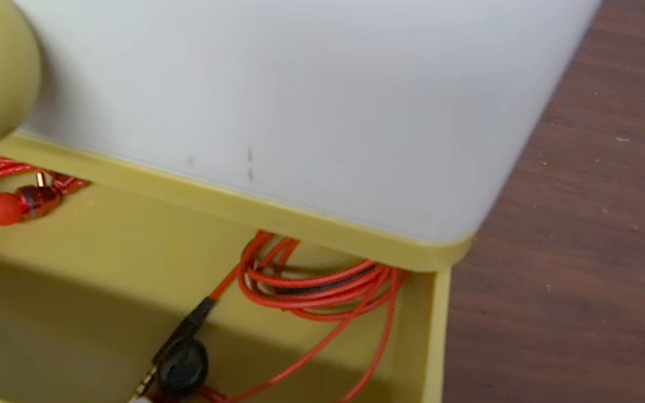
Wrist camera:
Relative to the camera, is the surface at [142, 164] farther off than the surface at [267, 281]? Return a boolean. False
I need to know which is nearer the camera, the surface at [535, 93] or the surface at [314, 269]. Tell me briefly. the surface at [535, 93]
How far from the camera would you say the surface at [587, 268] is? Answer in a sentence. It's about 197 mm away.
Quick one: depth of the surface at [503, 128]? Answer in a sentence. I'd estimate 86 mm.
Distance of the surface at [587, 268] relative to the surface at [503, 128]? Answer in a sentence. It comes to 137 mm.
